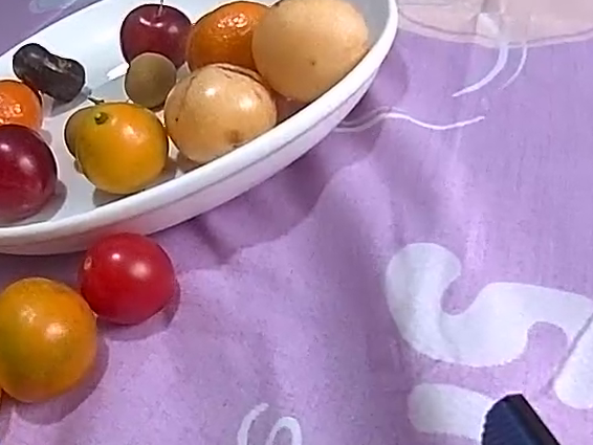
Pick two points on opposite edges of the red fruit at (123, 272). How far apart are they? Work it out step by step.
Actual size ~ 3.0 cm
Edges: (103, 238), (149, 317)
Apparent size = sqrt((149 - 103)**2 + (317 - 238)**2) = 91 px
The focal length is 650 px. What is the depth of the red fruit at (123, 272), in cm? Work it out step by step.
Depth = focal length * actual size / apparent size = 650 * 3.0 / 91 = 21.4 cm
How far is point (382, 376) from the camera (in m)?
0.17
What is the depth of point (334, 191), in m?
0.24
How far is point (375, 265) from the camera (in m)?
0.20
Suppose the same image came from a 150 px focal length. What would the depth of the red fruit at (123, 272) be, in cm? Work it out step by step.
Depth = focal length * actual size / apparent size = 150 * 3.0 / 91 = 4.9 cm
